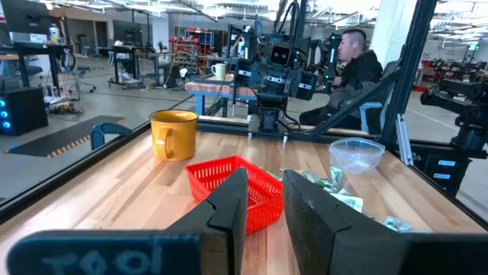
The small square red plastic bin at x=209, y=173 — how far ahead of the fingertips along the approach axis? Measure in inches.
11.8
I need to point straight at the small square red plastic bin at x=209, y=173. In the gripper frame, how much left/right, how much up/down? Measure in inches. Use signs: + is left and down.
3.0, 6.0
